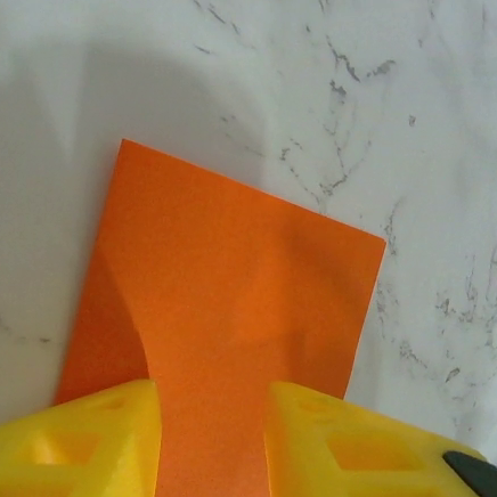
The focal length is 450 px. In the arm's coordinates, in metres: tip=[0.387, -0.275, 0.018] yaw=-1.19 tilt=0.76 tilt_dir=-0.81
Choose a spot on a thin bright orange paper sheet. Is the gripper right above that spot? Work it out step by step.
Thin bright orange paper sheet: pixel (225, 291)
Where the gripper would land: (192, 392)
Error right in the picture ≈ 0.009 m
Error up in the picture ≈ 0.022 m
Picture right, in the arm's axes = (cos(yaw), sin(yaw)) = (cos(-1.19), sin(-1.19)) = (0.372, -0.928)
Picture up, in the arm's axes = (-sin(yaw), cos(yaw)) = (0.928, 0.372)
Move = error right × picture right + error up × picture up = 0.009 × (0.372, -0.928) + 0.022 × (0.928, 0.372) = (0.024, 0.000) m
Goal = tip + move = (0.387, -0.275) + (0.024, 0.000) = (0.411, -0.275) m
Distance to move = √(0.024² + 0.000²) = 0.024 m
Lined up (within 0.02 m)? 0.024 ≥ 0.02, so no
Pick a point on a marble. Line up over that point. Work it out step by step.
Marble: pixel (409, 116)
Where the gripper would land: (192, 392)
Error right in the picture ≈ 0.083 m
Error up in the picture ≈ 0.063 m
Picture right, in the arm's axes = (cos(yaw), sin(yaw)) = (cos(-1.19), sin(-1.19)) = (0.372, -0.928)
Picture up, in the arm's axes = (-sin(yaw), cos(yaw)) = (0.928, 0.372)
Move = error right × picture right + error up × picture up = 0.083 × (0.372, -0.928) + 0.063 × (0.928, 0.372) = (0.089, -0.054) m
Goal = tip + move = (0.387, -0.275) + (0.089, -0.054) = (0.476, -0.329) m
Distance to move = √(0.089² + (-0.054)²) = 0.104 m
Already lined up (within 0.02 m)? 0.104 ≥ 0.02, so no
